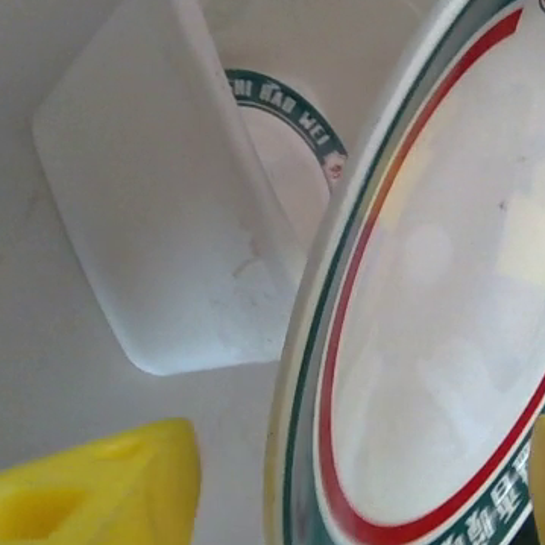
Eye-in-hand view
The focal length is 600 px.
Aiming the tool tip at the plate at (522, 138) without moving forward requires 43 millimeters to the right and 24 millimeters up.
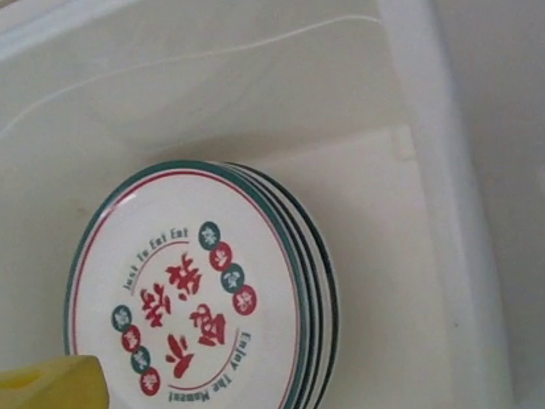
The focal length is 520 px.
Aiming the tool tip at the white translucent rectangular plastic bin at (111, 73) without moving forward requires 103 millimeters to the left and 20 millimeters up.
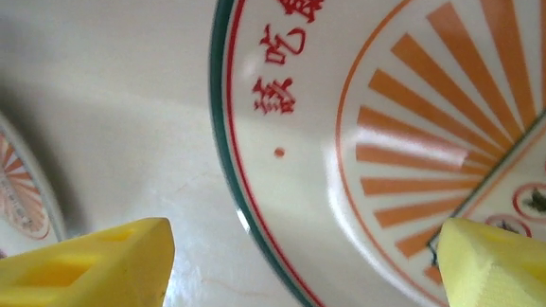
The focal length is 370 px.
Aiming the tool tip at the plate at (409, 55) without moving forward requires 28 millimeters to the right and 39 millimeters up.
